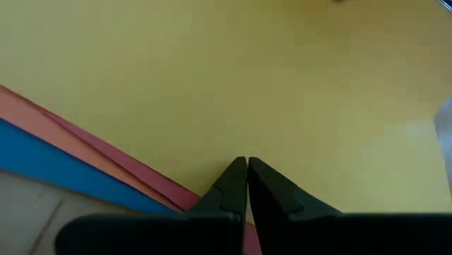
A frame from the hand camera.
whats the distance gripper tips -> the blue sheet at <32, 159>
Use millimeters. The blue sheet at <32, 159> lies roughly 83 mm from the fingertips.
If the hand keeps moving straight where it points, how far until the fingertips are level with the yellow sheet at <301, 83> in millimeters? Ignoring sideways offset, the yellow sheet at <301, 83> is ahead of the fingertips along the gripper's axis by 32 mm.
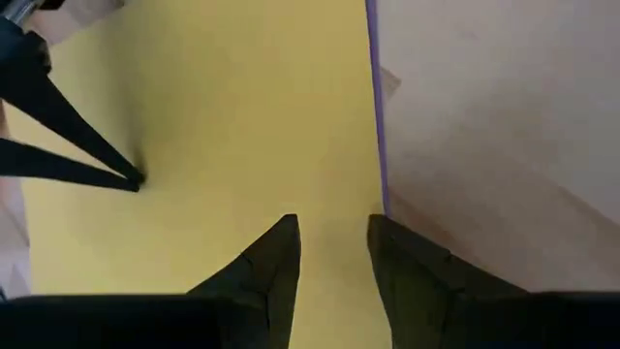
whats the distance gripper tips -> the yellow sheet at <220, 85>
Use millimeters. The yellow sheet at <220, 85> lies roughly 85 mm from the fingertips.
